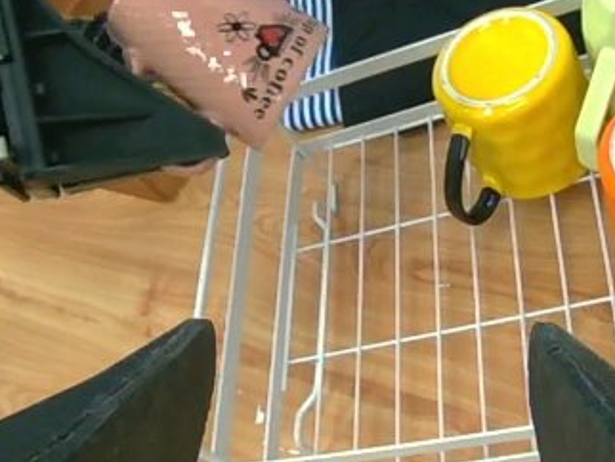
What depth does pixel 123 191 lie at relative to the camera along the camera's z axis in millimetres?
728

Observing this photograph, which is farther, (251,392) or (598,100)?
(251,392)

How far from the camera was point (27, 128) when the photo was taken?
0.319 m

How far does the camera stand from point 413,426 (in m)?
0.471

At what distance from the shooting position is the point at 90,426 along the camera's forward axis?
0.095m

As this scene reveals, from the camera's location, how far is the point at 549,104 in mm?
397

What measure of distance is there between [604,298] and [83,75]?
321mm

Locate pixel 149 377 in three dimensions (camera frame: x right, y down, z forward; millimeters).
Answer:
(-23, 22, 115)

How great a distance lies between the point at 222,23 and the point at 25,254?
0.502m

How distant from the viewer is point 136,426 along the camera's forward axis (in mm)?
109

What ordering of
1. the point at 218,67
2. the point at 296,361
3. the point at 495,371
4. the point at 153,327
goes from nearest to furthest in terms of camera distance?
the point at 218,67
the point at 495,371
the point at 296,361
the point at 153,327

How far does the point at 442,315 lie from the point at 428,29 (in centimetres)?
24.0

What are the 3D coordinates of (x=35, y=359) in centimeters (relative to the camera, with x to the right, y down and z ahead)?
(-23.7, 11.4, 68.3)

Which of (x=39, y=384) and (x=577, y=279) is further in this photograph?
(x=39, y=384)

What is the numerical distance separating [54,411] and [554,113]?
0.357 meters

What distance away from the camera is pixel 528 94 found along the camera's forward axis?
39.2cm

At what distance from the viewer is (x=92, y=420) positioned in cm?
9.7

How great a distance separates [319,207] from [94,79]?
0.291 meters

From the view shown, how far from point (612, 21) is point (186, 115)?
0.218 m

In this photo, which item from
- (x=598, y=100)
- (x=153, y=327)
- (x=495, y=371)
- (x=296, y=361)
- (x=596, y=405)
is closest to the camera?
(x=596, y=405)

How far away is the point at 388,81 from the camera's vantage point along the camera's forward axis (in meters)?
0.592

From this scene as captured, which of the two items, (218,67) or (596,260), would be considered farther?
(596,260)

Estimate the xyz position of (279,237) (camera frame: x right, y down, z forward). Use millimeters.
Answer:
(-21, 6, 611)
